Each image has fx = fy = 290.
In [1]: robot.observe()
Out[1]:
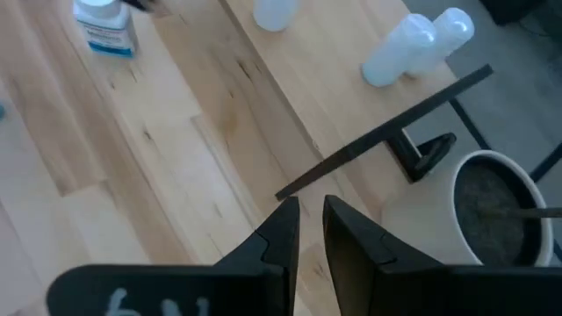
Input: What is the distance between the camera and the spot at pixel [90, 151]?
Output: Around 31.5 centimetres.
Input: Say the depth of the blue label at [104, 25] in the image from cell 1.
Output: Around 30.1 centimetres.
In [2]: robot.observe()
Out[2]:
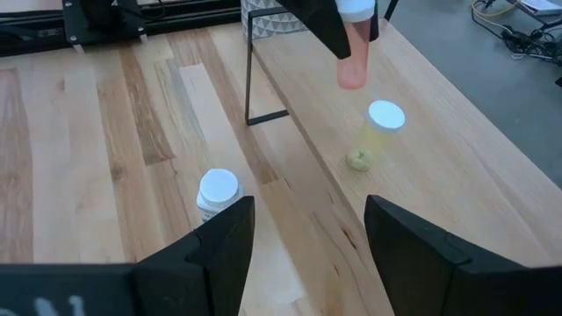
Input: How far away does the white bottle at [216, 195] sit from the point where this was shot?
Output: Around 29.0 centimetres.
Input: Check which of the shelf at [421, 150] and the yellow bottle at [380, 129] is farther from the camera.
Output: The shelf.
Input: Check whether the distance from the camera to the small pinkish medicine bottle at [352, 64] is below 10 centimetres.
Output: No.
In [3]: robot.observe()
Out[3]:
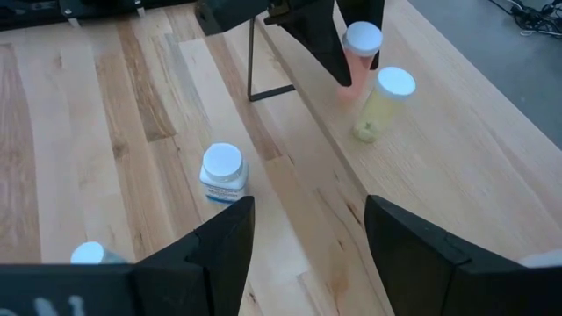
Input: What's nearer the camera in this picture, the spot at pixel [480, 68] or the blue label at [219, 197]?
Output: The blue label at [219, 197].
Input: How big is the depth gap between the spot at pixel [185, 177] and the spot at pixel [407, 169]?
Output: Around 13.1 centimetres.
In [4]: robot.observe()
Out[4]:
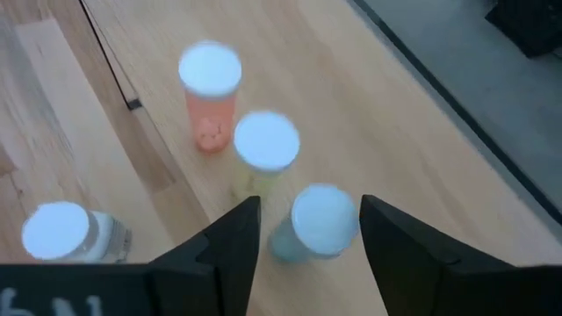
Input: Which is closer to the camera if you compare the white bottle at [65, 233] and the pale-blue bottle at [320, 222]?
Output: The pale-blue bottle.
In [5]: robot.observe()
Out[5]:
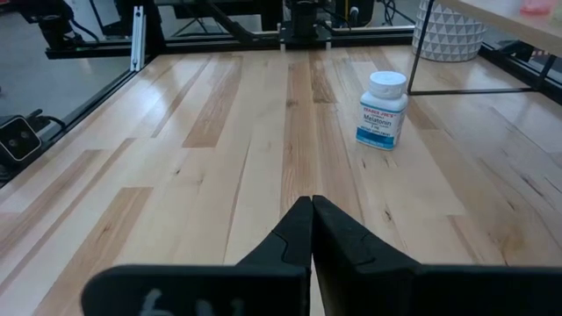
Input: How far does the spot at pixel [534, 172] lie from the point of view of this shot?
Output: Around 30.6 centimetres.
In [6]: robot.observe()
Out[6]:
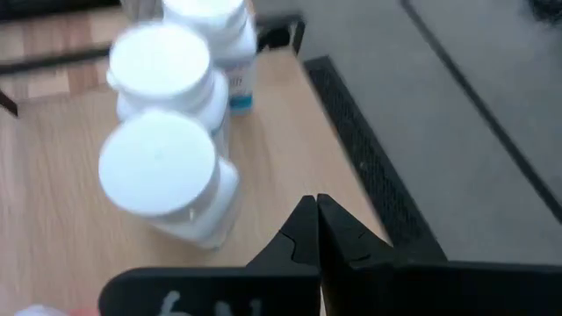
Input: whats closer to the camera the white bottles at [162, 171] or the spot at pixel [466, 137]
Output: The white bottles at [162, 171].
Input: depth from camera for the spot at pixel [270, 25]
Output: Around 19.8 centimetres.
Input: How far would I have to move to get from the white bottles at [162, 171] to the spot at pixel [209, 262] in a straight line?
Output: Around 8.4 centimetres.
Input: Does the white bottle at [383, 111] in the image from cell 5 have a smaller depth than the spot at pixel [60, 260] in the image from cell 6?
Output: No.
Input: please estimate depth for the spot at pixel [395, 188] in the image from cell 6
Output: Around 59.5 centimetres.
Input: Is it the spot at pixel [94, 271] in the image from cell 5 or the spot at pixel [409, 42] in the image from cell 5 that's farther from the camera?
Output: The spot at pixel [409, 42] in the image from cell 5.
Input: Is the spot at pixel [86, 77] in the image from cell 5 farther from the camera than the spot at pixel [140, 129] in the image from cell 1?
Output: Yes.
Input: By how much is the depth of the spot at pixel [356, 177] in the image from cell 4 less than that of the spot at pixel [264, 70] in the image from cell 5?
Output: 38.9 centimetres.
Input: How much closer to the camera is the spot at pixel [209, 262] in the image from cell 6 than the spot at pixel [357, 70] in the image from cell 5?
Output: 39.1 centimetres.
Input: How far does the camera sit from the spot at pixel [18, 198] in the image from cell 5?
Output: Around 30.3 centimetres.
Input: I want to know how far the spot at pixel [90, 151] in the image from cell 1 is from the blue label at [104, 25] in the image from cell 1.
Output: Around 13.6 centimetres.
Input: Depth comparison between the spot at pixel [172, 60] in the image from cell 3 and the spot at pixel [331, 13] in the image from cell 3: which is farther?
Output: The spot at pixel [172, 60] in the image from cell 3.
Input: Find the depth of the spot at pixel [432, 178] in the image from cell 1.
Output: Around 31.6 centimetres.
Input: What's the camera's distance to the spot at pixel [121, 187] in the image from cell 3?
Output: Around 34.9 centimetres.
